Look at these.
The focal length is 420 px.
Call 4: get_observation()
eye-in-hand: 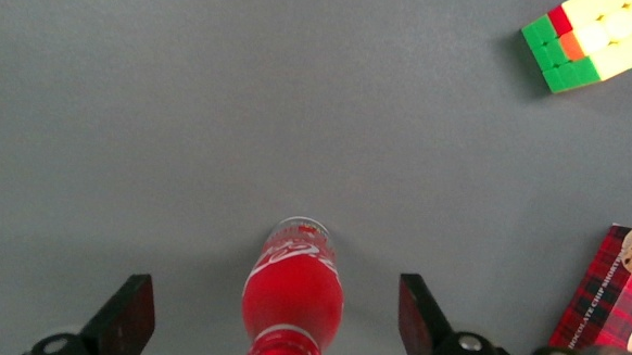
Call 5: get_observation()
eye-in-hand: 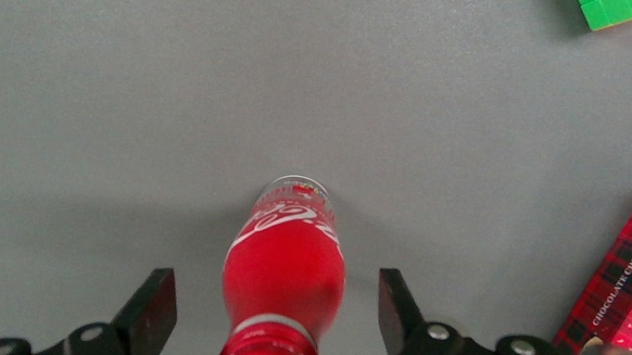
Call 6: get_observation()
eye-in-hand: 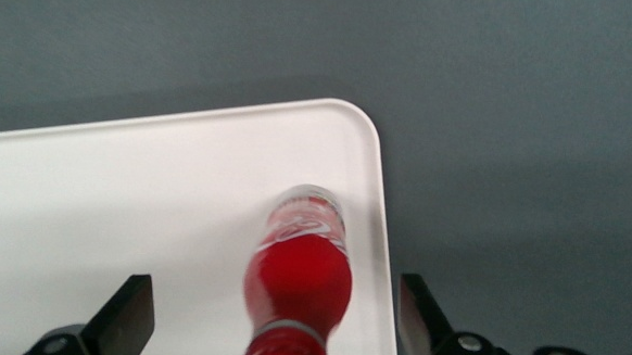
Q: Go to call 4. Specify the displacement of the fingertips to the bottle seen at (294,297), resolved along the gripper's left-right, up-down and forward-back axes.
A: 1 cm right, 2 cm down and 3 cm forward, relative to the hand.
